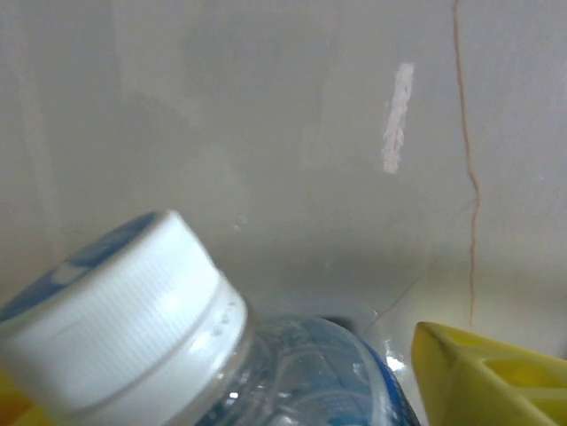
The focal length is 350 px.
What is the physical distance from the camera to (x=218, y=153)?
74 mm

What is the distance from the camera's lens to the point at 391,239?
0.278 ft

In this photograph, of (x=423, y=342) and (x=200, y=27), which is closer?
(x=200, y=27)

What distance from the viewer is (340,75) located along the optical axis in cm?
7.0

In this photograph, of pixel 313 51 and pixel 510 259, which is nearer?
pixel 313 51

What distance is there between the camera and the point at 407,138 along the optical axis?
76 millimetres

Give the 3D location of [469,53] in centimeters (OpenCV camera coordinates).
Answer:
(3.8, -3.3, 7.0)

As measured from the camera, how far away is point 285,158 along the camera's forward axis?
0.075 metres

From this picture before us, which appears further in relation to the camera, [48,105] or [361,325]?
[361,325]

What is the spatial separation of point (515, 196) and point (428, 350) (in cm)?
4.3

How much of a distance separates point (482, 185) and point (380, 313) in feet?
0.134

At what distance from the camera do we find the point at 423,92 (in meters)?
0.073

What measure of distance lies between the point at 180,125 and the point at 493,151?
0.070 meters

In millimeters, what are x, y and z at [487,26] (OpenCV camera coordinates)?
(41, -37, 69)

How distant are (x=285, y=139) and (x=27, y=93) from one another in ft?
0.168

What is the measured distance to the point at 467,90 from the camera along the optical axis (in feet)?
0.240

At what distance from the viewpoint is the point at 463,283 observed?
0.092 metres
